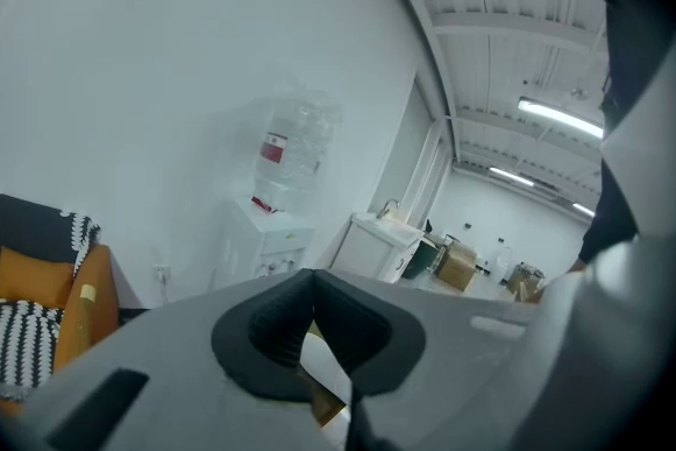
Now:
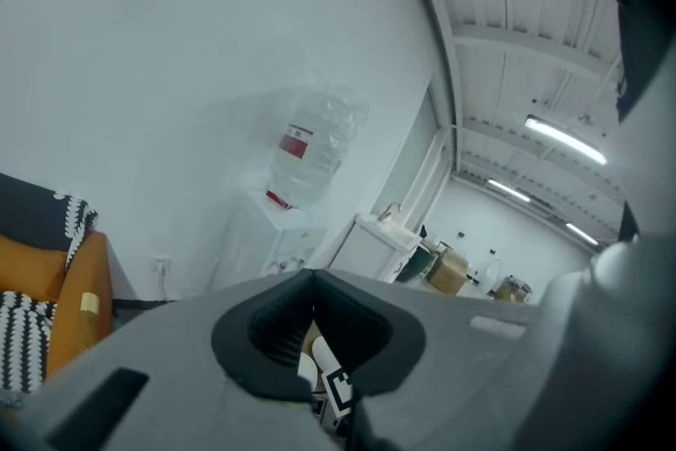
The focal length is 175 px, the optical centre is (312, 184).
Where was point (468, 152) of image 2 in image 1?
[466, 141]
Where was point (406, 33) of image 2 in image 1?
[384, 29]
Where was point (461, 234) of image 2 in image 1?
[467, 225]
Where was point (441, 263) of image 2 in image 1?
[448, 257]
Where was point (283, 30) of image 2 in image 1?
[254, 44]
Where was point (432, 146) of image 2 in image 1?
[427, 139]
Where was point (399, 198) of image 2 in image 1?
[397, 194]
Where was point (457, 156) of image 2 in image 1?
[456, 147]
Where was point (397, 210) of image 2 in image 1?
[395, 206]
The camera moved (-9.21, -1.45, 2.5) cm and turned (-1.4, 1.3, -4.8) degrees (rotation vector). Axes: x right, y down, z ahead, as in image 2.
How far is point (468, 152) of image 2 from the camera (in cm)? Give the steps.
Match in image 1: (466, 141)
Lens distortion: too large to triangulate
Depth ≈ 385.2 cm
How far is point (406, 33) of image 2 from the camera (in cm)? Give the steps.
Match in image 1: (384, 29)
Lens distortion: too large to triangulate
Depth ≈ 99.8 cm
